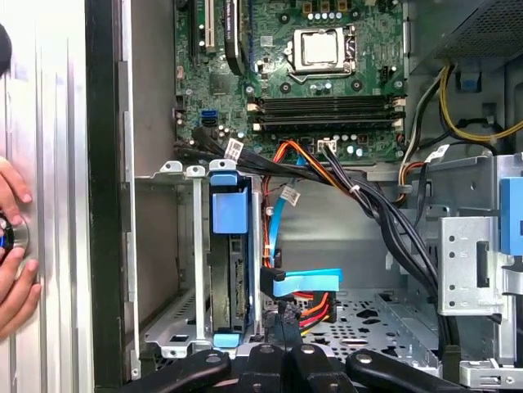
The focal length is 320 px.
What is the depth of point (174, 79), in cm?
35.1
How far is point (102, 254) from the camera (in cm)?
19.9
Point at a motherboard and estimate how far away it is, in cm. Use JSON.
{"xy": [271, 71], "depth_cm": 34.6}
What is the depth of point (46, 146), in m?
0.38
